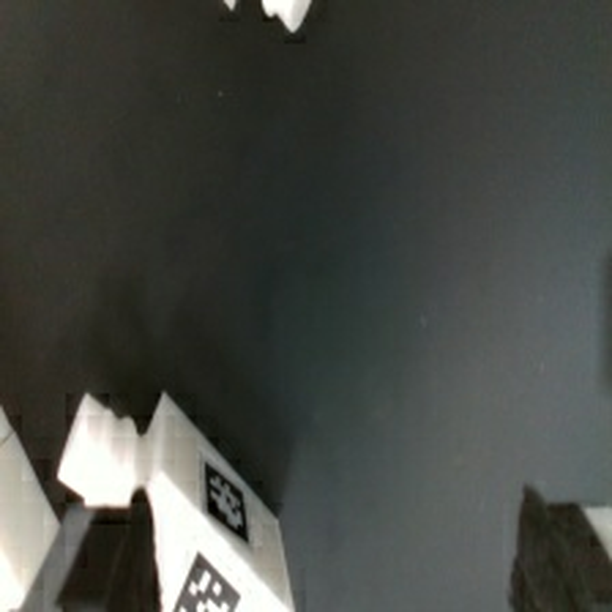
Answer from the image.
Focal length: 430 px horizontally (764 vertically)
Is pixel column 471, row 236 less than 40 cm away from where the picture was taken? (yes/no) -> Yes
Tell me how far it is between pixel column 471, row 236 and pixel column 561, row 239. (in cm) Reply in plain English. -> approx 4 cm
Give me the range from the camera to pixel column 386, row 225. (in cm) Reply in plain English. -> 19 cm from the camera.
What distance is pixel column 531, row 345 from the camera at in cm? Reply in plain English. -> 20 cm, roughly.
Measure the straight-line distance from pixel column 148, row 433 to pixel column 577, row 88. (in cm) Reply in plain English. -> That's roughly 20 cm.
How much is the distance from pixel column 531, row 345 to pixel column 386, row 225 in cm? Reply in plain English. -> That's roughly 8 cm.
What's the camera's distance to pixel column 148, row 433 in cm? Reply in plain English. -> Roughly 18 cm from the viewpoint.
